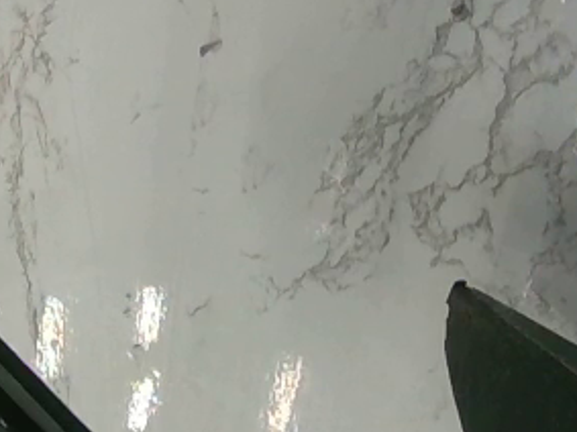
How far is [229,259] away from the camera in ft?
0.734

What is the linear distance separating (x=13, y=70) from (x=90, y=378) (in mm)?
118

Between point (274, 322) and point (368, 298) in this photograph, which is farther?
point (274, 322)

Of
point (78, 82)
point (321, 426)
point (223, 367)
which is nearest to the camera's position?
point (321, 426)

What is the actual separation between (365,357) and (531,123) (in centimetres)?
7.1

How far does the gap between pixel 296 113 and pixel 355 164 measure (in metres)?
0.021

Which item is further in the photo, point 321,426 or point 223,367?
point 223,367

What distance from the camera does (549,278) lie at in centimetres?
15.9

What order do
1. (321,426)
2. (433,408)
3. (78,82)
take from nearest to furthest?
(433,408) → (321,426) → (78,82)

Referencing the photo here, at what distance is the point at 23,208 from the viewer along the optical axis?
0.993 ft

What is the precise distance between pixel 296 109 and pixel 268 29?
0.071ft

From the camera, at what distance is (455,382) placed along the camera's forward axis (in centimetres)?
14.7

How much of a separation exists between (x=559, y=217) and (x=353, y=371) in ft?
0.223

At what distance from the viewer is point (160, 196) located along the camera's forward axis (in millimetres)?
241

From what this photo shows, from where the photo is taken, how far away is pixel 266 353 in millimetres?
220

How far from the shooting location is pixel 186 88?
8.80 inches

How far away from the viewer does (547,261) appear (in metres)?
0.159

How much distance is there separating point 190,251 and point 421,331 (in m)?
0.081

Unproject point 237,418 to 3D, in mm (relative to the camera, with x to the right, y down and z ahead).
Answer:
(-15, 59, 234)

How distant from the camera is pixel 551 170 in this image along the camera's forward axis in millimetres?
155

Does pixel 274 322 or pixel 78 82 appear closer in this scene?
pixel 274 322

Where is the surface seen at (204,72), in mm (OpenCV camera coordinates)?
(-23, -40, 218)

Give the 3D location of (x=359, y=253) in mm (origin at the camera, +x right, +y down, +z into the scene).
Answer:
(16, 9, 191)
